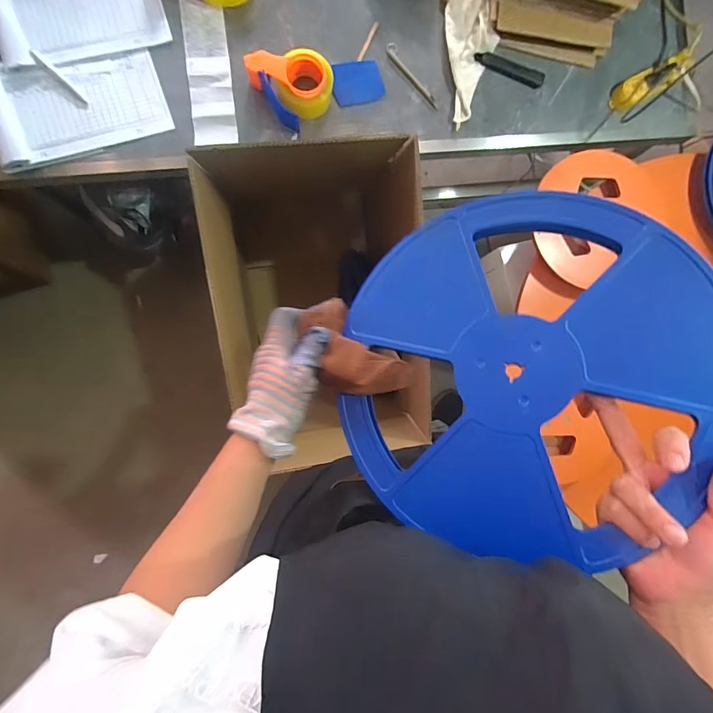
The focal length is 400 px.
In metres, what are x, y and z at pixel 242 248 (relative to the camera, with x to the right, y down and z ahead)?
(-0.308, -0.292, 1.078)

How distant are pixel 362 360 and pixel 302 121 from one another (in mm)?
666

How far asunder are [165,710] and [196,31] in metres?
1.063

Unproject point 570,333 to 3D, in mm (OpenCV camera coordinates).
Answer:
(176, -19, 328)

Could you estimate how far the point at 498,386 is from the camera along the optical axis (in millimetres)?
342

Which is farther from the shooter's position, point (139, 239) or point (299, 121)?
point (139, 239)

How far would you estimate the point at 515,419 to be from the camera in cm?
33.3

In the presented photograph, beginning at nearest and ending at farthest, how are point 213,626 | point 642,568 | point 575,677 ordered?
point 575,677 < point 213,626 < point 642,568

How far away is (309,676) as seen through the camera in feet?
0.584

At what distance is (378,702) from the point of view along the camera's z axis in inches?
6.83

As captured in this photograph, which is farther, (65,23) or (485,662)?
(65,23)

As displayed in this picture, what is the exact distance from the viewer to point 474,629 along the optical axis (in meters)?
0.212

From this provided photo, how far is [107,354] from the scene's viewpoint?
1.301 metres

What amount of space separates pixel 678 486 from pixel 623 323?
12.9cm

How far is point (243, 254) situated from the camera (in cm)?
108.6

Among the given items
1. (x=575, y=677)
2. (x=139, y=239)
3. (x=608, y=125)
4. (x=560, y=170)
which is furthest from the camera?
(x=139, y=239)

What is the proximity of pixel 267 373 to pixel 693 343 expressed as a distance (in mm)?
343

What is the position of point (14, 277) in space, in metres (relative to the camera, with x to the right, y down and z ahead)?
(-0.898, -0.207, 1.049)

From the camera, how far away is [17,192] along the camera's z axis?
3.110ft

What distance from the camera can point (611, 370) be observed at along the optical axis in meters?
0.322

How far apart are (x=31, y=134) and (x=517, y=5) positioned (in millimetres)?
989

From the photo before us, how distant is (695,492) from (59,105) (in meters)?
1.131

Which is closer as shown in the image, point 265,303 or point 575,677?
point 575,677
